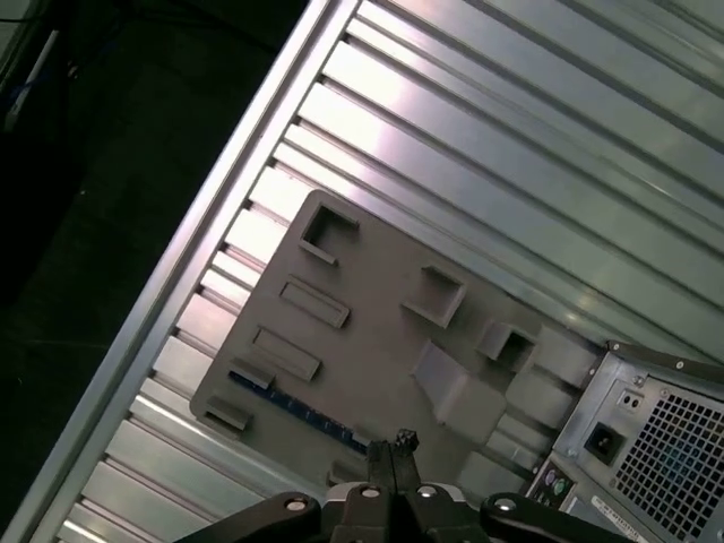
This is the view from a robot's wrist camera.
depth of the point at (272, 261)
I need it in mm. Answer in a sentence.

Relative to the camera, the point at (272, 261) sits at a depth of 358 millimetres.

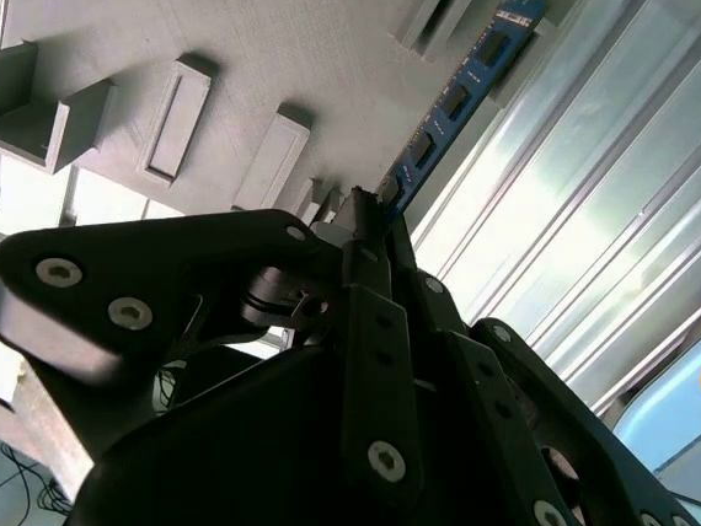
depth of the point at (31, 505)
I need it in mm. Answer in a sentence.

Relative to the camera, the point at (31, 505) sits at a depth of 1605 millimetres.

